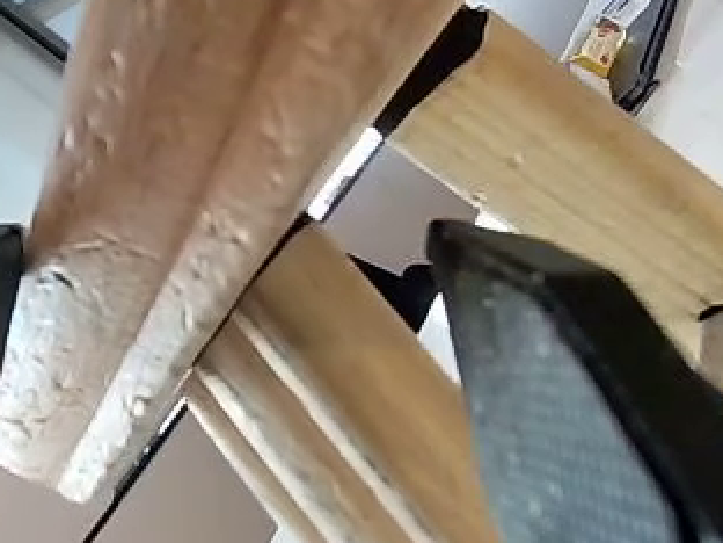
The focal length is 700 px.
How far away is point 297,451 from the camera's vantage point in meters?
0.115

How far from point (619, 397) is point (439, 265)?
0.109 ft

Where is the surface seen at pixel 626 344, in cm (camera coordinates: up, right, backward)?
(-0.6, 2.4, -7.1)

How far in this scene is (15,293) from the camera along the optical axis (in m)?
0.090

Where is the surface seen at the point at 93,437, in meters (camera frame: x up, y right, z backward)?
(-0.030, -0.047, -0.123)

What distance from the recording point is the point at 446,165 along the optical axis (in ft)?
0.382

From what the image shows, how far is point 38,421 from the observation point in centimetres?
12.2

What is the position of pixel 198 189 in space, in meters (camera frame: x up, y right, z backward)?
(0.010, -0.020, -0.084)

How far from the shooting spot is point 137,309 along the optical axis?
0.099 meters

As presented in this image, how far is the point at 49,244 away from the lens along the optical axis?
9.2 cm

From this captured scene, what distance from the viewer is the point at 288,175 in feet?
0.273

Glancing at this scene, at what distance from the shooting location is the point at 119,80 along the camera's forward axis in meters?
0.076

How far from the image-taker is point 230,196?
0.085 metres
